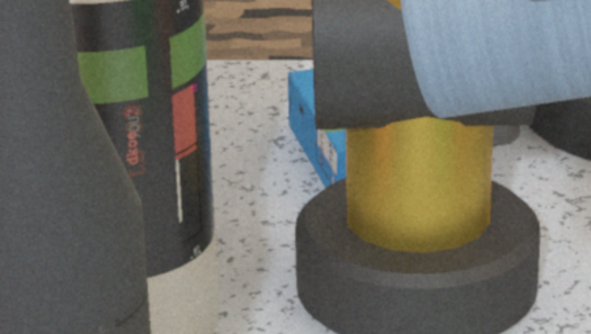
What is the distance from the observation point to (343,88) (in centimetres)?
64.2

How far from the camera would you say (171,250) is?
2.164ft

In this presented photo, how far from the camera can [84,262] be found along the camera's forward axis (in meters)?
0.477

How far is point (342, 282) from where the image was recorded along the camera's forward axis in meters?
0.677

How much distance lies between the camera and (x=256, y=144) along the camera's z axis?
847 mm

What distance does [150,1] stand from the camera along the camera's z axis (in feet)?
2.012

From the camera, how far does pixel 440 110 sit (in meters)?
0.303

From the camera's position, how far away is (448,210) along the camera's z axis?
676 millimetres
